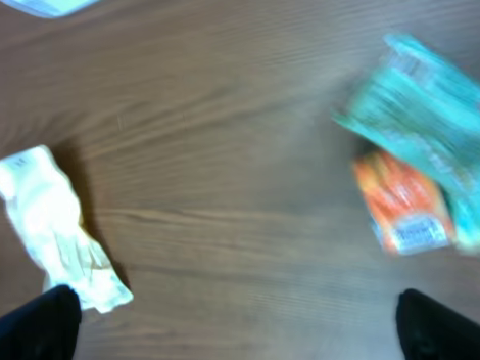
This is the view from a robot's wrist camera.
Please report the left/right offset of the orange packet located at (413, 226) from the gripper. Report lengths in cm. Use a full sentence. Relative to the jaws, the side-to-side position of the orange packet located at (413, 226) is 12.5 centimetres right.
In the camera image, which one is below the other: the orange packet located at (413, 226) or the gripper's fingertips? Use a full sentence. In the camera image, the gripper's fingertips are below the orange packet located at (413, 226).
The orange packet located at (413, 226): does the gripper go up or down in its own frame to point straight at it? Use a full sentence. In the gripper's frame, pointing straight at the orange packet located at (413, 226) requires the gripper to move down.
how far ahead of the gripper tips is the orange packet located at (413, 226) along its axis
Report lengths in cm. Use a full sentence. Along the gripper's pointing direction, the orange packet located at (413, 226) lies ahead of the fingertips by 14.0 centimetres.
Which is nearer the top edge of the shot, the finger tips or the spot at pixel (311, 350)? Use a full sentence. The finger tips are closer to the top edge than the spot at pixel (311, 350).
